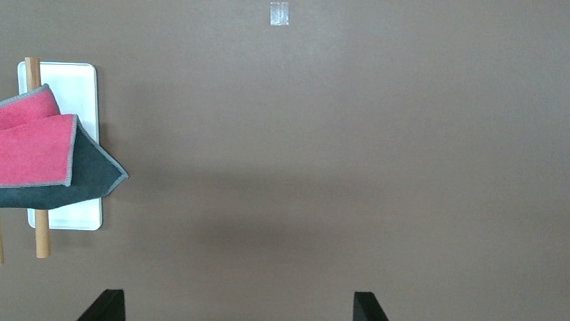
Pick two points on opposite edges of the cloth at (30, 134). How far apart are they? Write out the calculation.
True size ≈ 13.6 cm
Edges: (16, 96), (58, 206)
Size in the image = √((58 - 16)² + (206 - 96)²) = 118 px
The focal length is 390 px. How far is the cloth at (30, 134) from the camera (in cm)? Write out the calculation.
Depth = focal length · true size / size in the image = 390 · 13.6 / 118 = 44.9 cm
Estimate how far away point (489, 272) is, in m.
0.584
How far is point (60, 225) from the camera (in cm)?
56.8
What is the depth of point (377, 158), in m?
0.556
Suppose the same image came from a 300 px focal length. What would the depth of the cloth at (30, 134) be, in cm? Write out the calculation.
Depth = focal length · true size / size in the image = 300 · 13.6 / 118 = 34.6 cm
